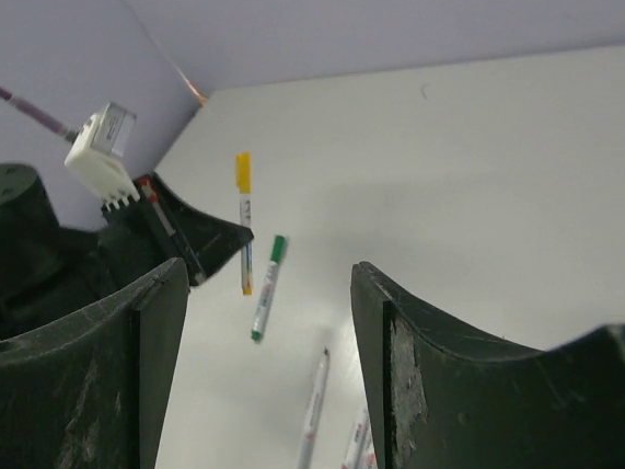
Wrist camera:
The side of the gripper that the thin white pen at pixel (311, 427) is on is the right.
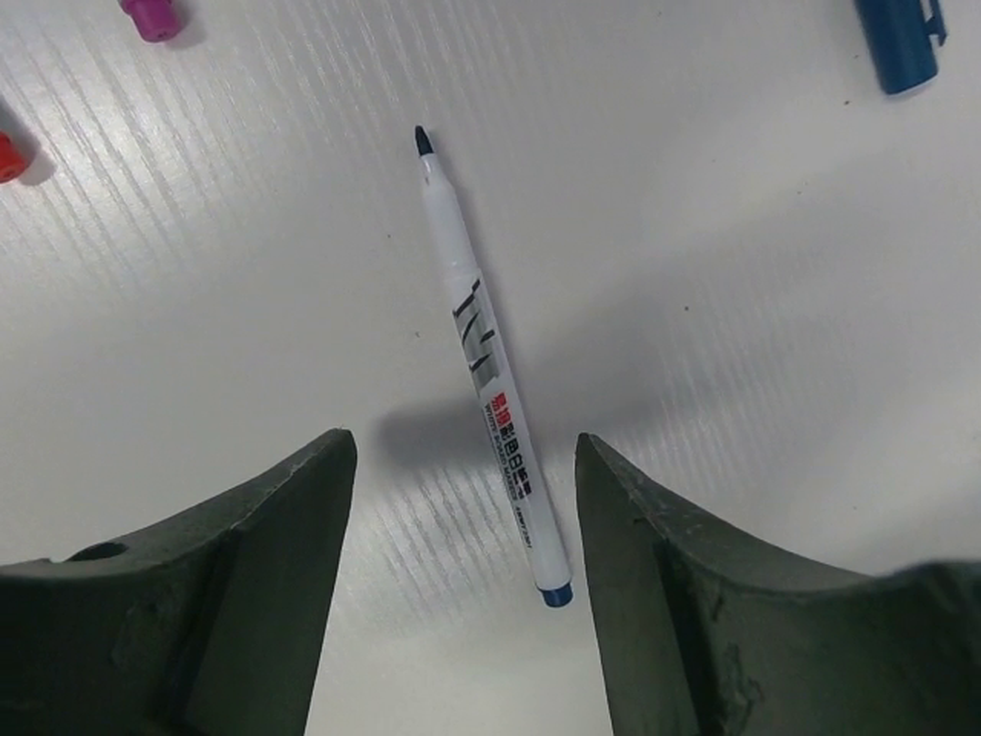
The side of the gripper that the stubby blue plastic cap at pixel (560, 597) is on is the right.
